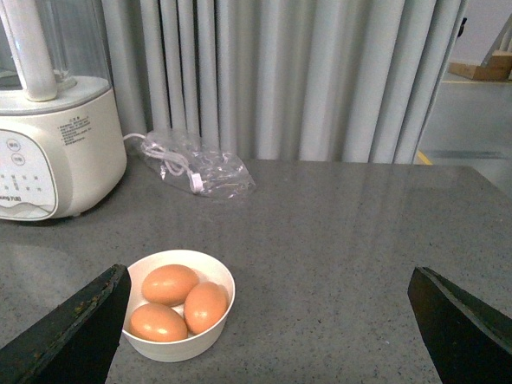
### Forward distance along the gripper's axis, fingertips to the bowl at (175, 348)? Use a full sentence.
Along the gripper's pointing direction, the bowl at (175, 348) lies ahead of the fingertips by 11.3 centimeters.

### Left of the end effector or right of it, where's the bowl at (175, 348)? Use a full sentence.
In the photo, the bowl at (175, 348) is found to the left of the gripper.

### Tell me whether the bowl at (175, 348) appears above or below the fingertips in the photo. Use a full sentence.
In the photo, the bowl at (175, 348) is below the fingertips.

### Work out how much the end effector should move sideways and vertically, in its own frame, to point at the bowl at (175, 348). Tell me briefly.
You'd move 5.9 centimeters to the left and 18.7 centimeters down.

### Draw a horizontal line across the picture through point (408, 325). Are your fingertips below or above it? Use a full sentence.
The fingertips appear above point (408, 325) in the picture.

